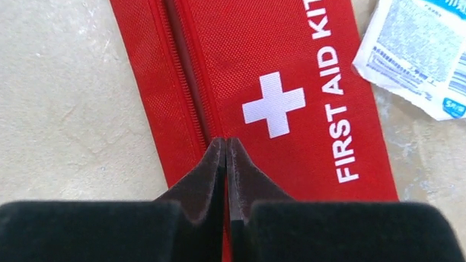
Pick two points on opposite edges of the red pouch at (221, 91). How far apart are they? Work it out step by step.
Real span ≈ 12.0 cm
Edge pixels: (145, 109), (351, 61)
Span in pixels = sqrt((351 - 145)^2 + (109 - 61)^2) = 212 px
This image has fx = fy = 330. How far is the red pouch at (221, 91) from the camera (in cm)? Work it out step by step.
Distance = focal length * real span / span in pixels = 330 * 12.0 / 212 = 18.7 cm
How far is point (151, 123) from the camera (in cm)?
18.3
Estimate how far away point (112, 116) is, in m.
0.18
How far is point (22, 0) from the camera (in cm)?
17.1
